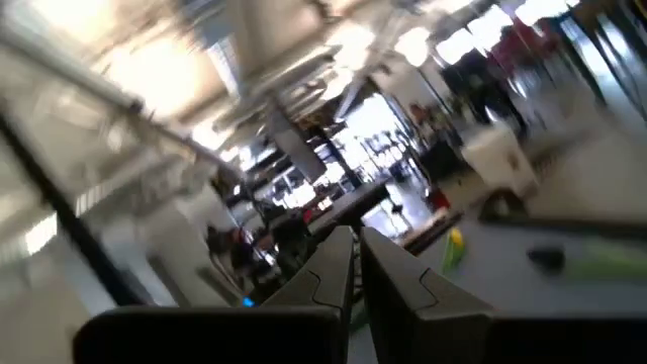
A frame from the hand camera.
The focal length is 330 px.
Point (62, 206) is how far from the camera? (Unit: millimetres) 697 mm.
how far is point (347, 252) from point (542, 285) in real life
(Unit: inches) Roughly 17.5 in in a straight line.
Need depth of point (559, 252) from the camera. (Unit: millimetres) Maybe 421 mm.
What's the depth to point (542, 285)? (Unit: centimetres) Its depth is about 41.7 cm.
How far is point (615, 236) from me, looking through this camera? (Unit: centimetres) It's roughly 41.4 cm from the lens.
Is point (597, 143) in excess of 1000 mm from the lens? yes
